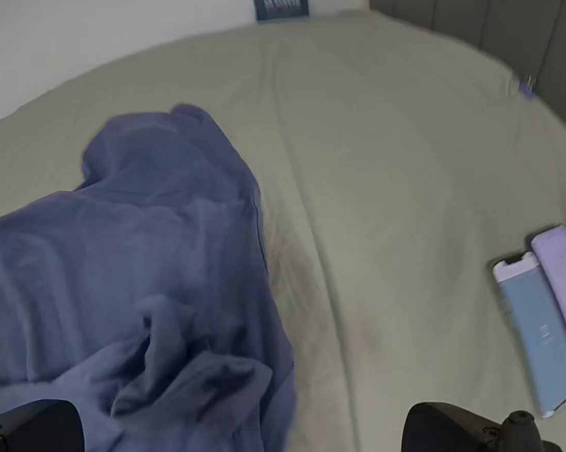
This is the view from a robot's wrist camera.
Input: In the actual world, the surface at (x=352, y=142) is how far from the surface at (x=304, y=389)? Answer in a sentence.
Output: The direct distance between the surface at (x=352, y=142) and the surface at (x=304, y=389) works out to 25 cm.
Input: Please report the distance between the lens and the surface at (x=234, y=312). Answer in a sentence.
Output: In camera coordinates, the surface at (x=234, y=312) has a depth of 19 cm.
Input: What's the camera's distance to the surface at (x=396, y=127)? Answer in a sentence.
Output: The z-distance from the camera to the surface at (x=396, y=127) is 33 cm.
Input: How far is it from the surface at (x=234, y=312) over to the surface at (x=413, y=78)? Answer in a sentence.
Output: A string stretched from the surface at (x=234, y=312) to the surface at (x=413, y=78) would measure 45 cm.
